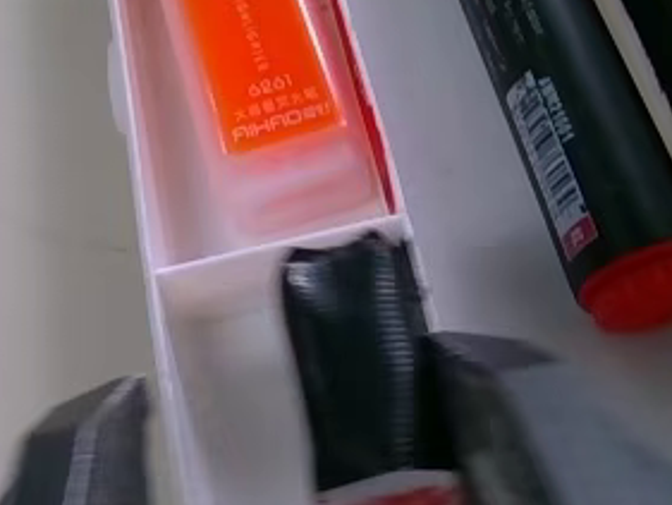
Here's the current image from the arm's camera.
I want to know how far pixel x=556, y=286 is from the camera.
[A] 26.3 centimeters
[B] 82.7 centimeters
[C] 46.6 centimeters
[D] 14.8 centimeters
D
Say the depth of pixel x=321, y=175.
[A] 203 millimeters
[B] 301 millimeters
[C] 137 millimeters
C
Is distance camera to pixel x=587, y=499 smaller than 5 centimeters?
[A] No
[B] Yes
A
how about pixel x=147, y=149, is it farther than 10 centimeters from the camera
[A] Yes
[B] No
A
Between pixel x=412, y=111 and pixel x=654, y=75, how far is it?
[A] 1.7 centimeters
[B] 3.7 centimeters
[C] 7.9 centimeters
B
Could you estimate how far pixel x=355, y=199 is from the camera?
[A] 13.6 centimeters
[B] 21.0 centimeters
A
